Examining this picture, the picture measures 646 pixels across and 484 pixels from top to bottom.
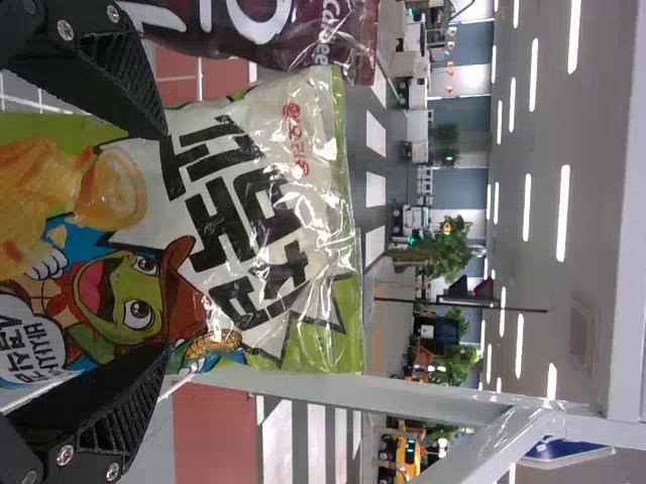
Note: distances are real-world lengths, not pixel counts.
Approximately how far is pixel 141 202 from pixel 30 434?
11.4cm

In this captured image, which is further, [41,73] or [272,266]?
[272,266]

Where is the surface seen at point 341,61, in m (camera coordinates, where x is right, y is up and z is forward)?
(0.008, 0.101, 0.223)

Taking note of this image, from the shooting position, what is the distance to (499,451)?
176 mm

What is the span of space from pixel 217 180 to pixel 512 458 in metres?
0.192

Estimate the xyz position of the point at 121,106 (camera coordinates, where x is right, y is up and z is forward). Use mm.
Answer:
(-68, 44, 131)

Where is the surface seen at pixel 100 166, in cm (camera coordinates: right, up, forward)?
(-11.0, 3.5, 19.1)

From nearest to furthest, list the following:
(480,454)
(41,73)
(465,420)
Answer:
(41,73) → (480,454) → (465,420)

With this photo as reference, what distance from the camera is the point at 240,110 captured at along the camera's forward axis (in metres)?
0.202

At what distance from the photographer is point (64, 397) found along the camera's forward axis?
11.1cm

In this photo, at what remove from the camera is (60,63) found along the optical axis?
0.349ft

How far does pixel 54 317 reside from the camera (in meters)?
0.183

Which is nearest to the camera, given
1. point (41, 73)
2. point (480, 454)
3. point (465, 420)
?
point (41, 73)

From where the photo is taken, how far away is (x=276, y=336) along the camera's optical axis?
0.197 metres

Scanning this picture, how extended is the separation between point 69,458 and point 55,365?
0.116 m

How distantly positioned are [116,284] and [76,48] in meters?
0.113

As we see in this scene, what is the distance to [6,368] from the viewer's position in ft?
0.607

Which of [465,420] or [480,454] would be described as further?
[465,420]

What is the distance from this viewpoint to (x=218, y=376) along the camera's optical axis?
0.892ft

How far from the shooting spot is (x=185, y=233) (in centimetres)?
18.6

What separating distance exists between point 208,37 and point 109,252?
4.79 inches

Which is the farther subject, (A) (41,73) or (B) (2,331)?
(B) (2,331)

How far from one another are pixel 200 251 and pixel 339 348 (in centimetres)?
8.4
